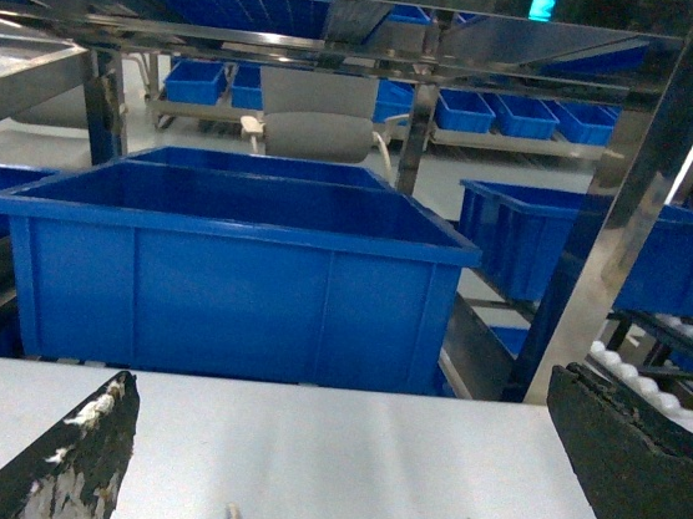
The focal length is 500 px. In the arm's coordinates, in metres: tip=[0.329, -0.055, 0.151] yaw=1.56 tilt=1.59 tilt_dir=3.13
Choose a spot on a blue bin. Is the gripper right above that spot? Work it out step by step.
Blue bin: at (262, 278)
Spot straight below the gripper: below the image
Gap right in the image ~ -0.027 m
Gap up in the image ~ 0.340 m
Image right, in the arm's axes = (cos(yaw), sin(yaw)) = (cos(1.56), sin(1.56)) = (0.011, 1.000)
Image up, in the arm's axes = (-sin(yaw), cos(yaw)) = (-1.000, 0.011)
Move = gap right * image right + gap up * image up = -0.027 * (0.011, 1.000) + 0.340 * (-1.000, 0.011) = (-0.340, -0.023) m
Goal = tip + move = (0.329, -0.055) + (-0.340, -0.023) = (-0.011, -0.078) m
Distance to move = sqrt((-0.340)**2 + (-0.023)**2) = 0.341 m
Lined up (within 0.02 m)? 0.341 >= 0.02, so no
